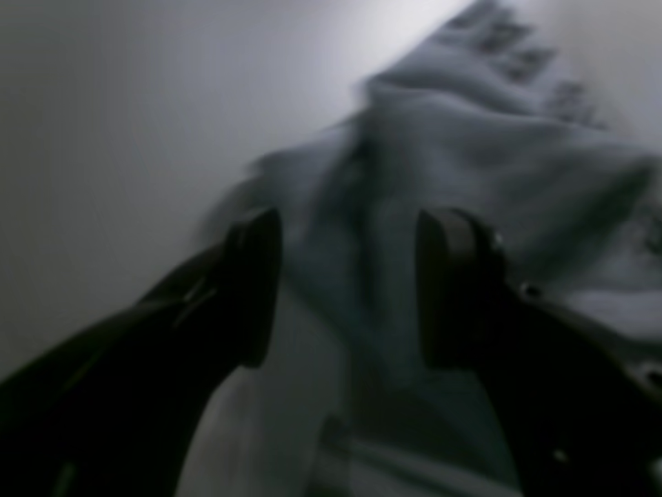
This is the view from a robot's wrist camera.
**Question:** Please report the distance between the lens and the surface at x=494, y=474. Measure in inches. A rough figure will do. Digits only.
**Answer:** 8

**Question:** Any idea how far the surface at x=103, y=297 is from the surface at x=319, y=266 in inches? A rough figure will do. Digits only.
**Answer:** 3

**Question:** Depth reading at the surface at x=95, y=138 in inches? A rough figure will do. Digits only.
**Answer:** 6

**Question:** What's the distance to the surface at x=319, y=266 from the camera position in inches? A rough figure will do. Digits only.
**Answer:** 7

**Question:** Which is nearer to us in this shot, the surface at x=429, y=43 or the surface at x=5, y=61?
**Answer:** surface at x=5, y=61

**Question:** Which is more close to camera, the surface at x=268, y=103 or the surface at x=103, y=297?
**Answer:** surface at x=103, y=297

